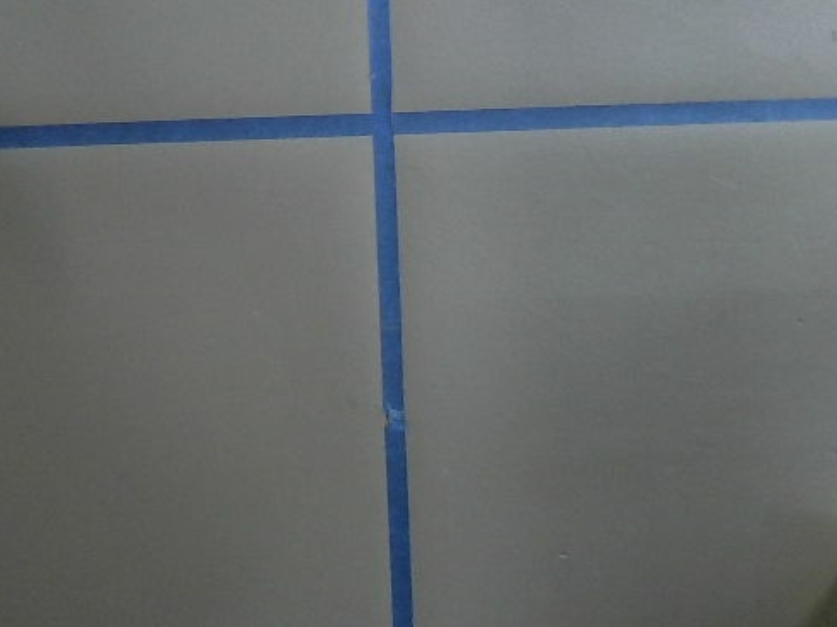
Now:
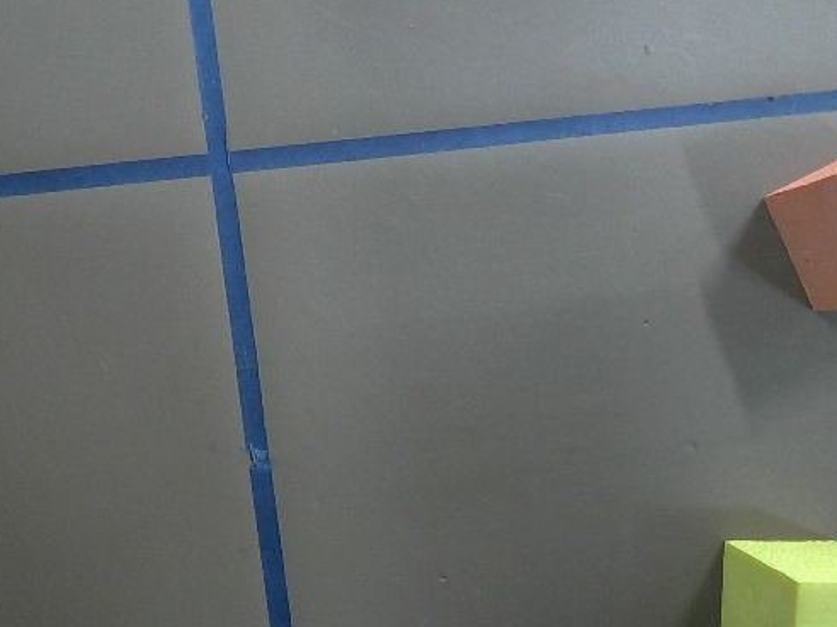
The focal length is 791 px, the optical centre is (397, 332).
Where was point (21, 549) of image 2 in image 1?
[163, 481]
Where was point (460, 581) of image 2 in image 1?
[579, 561]
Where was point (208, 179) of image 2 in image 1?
[369, 138]
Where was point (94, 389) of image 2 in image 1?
[243, 336]
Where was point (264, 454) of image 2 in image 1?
[400, 414]
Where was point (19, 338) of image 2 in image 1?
[177, 281]
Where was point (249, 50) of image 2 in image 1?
[421, 10]
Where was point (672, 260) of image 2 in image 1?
[836, 259]
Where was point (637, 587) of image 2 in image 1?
[759, 587]
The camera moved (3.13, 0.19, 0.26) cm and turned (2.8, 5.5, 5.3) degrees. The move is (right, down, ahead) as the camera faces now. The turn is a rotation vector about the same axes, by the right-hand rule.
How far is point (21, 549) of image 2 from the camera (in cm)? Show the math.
Same point in image 1: (163, 481)
Lens distortion: small
Corrected for the turn = (163, 481) rotated by (-2.8, -5.5, -5.3) degrees = (92, 553)
Disparity in x = 92 - 21 = 71 px
Pixels from centre = 92 - 397 = -305 px
Depth = (focal length · move right - pixels from centre · move ahead) / disparity = (791 · 3.13 - (-305) · 0.26) / 71 = (2475.83 - (-79.3)) / 71 = 2555.13 / 71 = 36.0 cm
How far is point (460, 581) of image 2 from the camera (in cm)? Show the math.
Same point in image 1: (579, 561)
Lens distortion: small
Corrected for the turn = (579, 561) rotated by (-2.8, -5.5, -5.3) degrees = (525, 584)
Disparity in x = 525 - 460 = 65 px
Pixels from centre = 525 - 397 = 128 px
Depth = (focal length · move right - pixels from centre · move ahead) / disparity = (791 · 3.13 - 128 · 0.26) / 65 = (2475.83 - 33.28) / 65 = 2442.55 / 65 = 37.6 cm
